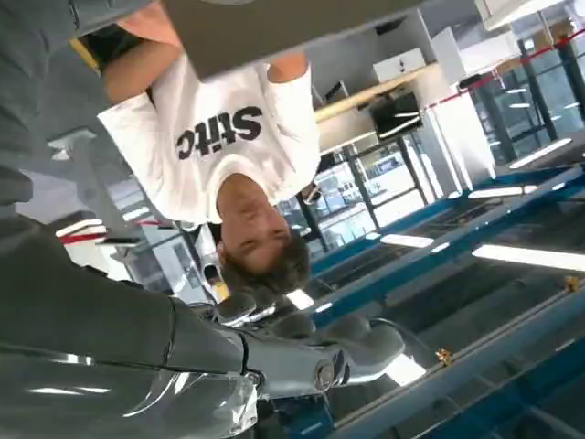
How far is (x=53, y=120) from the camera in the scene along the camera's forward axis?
2.901 m

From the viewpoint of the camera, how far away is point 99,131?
10.910 feet

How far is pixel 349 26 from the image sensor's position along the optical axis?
1.224ft

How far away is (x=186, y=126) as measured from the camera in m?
0.909
